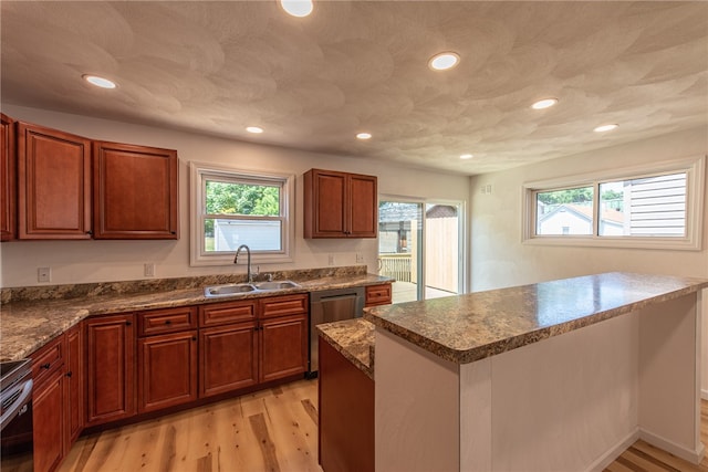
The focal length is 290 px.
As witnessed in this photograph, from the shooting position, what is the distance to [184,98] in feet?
6.92

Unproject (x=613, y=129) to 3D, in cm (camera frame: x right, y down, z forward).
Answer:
(245, -100, 271)

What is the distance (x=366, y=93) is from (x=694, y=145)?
3.13 metres

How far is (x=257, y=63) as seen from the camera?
1.66 metres

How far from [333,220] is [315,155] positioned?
0.87 m

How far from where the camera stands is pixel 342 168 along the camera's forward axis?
3.72 m

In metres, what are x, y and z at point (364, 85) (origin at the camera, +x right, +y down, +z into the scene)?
(0.07, -1.00, 1.91)

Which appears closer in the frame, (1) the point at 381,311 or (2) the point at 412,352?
(2) the point at 412,352

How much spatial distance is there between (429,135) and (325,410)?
2.54 meters

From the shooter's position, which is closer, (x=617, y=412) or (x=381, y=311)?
(x=381, y=311)

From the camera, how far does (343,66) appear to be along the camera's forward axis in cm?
169

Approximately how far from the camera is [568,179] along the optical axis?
3.58 m

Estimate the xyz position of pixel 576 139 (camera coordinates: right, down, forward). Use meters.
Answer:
(2.32, -1.00, 2.99)

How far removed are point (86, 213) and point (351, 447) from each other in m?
2.53

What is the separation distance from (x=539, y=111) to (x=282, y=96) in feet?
6.61

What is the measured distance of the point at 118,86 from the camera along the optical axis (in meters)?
1.93

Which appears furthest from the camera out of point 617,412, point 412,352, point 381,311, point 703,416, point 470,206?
point 470,206

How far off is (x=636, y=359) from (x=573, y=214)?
7.46 ft

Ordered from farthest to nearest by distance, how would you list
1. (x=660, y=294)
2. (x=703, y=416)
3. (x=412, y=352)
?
(x=703, y=416) → (x=660, y=294) → (x=412, y=352)

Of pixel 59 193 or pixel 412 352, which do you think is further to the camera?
pixel 59 193

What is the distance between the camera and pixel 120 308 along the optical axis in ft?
6.83

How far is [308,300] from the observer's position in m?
2.85

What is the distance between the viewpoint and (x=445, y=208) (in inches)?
196
